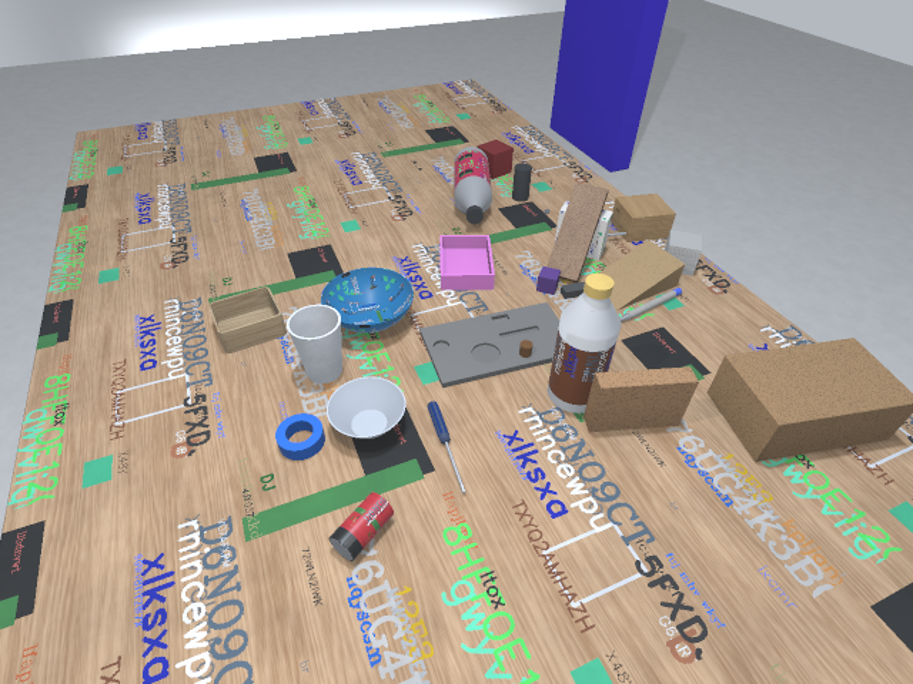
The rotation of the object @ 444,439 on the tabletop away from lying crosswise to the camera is 73°.
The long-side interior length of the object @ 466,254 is 11 centimetres.
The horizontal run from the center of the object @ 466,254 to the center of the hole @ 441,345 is 20 centimetres.
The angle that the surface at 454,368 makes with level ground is 0°.
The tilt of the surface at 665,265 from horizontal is 18°.
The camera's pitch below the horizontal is 43°.
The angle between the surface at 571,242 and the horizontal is 44°.
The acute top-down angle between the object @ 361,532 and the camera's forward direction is 35°.
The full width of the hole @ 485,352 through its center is 4 centimetres.
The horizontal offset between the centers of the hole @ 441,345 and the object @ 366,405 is 16 centimetres.
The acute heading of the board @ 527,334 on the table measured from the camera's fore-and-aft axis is 72°.
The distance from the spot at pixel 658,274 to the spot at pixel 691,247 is 8 centimetres.
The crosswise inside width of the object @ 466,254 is 8 centimetres.
